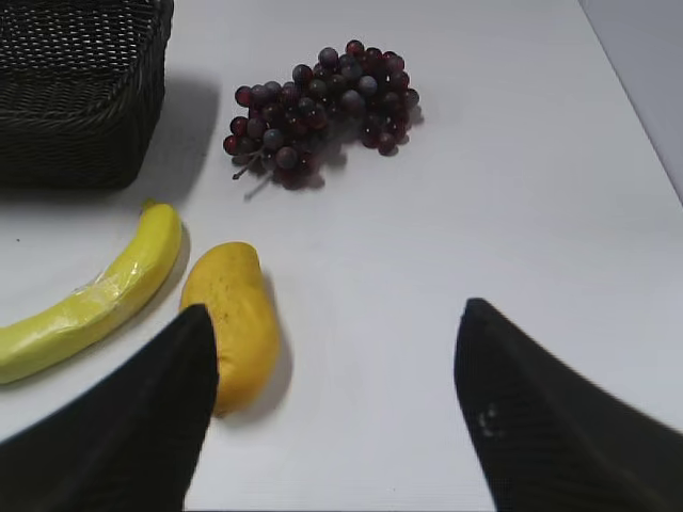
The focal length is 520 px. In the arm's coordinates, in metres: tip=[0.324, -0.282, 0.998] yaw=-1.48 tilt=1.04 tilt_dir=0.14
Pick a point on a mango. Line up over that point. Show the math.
Mango: at (236, 314)
Going straight down, the gripper lands at: (364, 498)
Offset right in the image: about -0.069 m
Offset up in the image: about 0.091 m
Image right, in the arm's axes = (cos(yaw), sin(yaw)) = (cos(-1.48), sin(-1.48)) = (0.091, -0.996)
Image up, in the arm's axes = (-sin(yaw), cos(yaw)) = (0.996, 0.091)
Move = offset right * image right + offset up * image up = -0.069 * (0.091, -0.996) + 0.091 * (0.996, 0.091) = (0.084, 0.077) m
New position = tip + move = (0.324, -0.282) + (0.084, 0.077) = (0.408, -0.205) m
Distance to move = sqrt(0.084^2 + 0.077^2) = 0.114 m
Lined up before the move (within 0.02 m)? 0.114 >= 0.02, so no
